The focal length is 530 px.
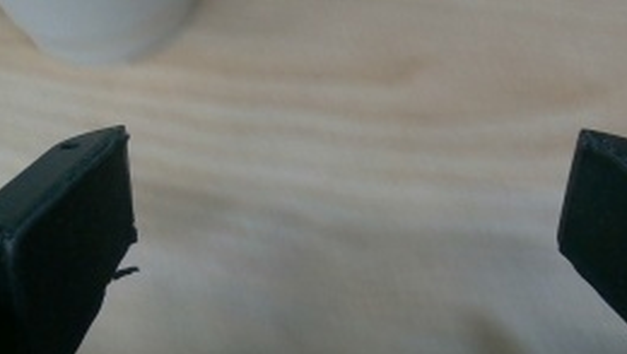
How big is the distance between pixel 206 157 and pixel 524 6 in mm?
119

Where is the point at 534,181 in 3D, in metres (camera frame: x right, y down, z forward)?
(0.058, 0.001, 0.140)

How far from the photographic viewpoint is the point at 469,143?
0.15 m

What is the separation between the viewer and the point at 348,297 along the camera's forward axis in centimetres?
12.5

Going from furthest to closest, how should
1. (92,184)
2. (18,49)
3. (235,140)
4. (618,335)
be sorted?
(18,49) → (235,140) → (618,335) → (92,184)

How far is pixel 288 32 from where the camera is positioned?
175 mm

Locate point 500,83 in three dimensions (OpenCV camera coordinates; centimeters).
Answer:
(5.6, -2.9, 15.9)

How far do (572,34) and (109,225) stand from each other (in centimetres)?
15.4

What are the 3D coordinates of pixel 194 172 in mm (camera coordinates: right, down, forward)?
(-33, -2, 145)

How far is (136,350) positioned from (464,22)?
0.456 feet

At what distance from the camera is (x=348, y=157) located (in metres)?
0.15

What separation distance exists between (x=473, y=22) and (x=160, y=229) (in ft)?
0.39

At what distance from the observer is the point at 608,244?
8.5 cm

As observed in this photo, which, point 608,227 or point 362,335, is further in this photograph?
point 362,335

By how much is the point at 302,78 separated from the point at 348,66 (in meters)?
0.01

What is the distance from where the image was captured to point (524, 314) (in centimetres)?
12.1

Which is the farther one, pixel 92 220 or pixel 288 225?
pixel 288 225

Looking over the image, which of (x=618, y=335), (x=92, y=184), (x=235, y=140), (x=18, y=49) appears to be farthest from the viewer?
(x=18, y=49)

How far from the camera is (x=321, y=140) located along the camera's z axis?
150 millimetres

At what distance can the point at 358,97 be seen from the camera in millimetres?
158

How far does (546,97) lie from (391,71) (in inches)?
1.80

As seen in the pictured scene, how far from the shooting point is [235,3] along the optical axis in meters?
0.18
